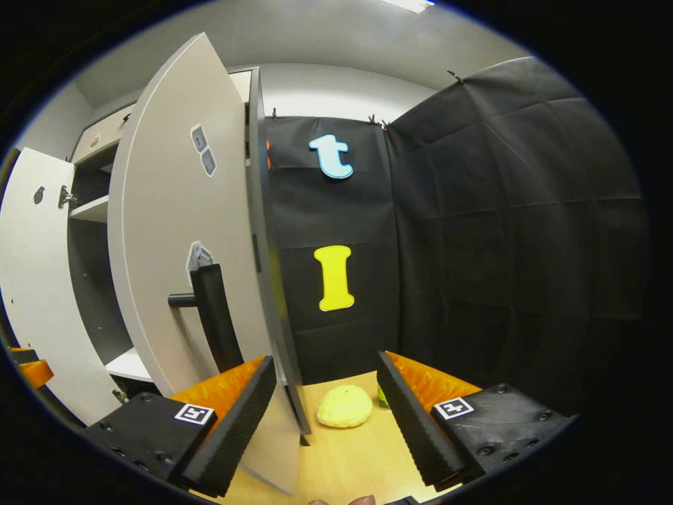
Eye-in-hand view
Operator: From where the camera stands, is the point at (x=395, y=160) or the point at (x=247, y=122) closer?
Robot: the point at (x=247, y=122)
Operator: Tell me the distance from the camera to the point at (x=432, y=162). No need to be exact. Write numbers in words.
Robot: seven hundred ninety-two millimetres
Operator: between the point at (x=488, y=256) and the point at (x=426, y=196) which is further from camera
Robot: the point at (x=426, y=196)
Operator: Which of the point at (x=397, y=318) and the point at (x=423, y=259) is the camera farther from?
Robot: the point at (x=397, y=318)
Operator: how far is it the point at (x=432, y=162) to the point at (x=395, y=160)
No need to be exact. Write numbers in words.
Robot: two hundred forty-five millimetres
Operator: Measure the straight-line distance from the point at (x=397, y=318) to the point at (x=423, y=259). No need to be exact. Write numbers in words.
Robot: three hundred sixty-seven millimetres
